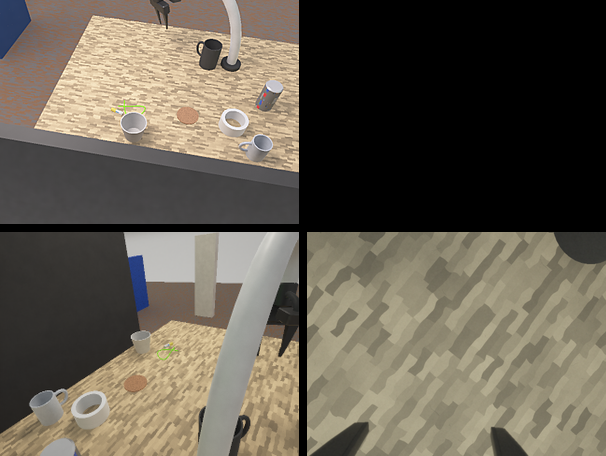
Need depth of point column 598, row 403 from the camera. 0.274 m
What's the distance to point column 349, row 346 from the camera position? 0.239 m
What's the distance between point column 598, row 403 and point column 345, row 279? 0.277 m
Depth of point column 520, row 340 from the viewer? 0.261 m
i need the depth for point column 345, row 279 0.237 m
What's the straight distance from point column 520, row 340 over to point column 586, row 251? 0.101 m
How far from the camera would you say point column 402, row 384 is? 0.247 m
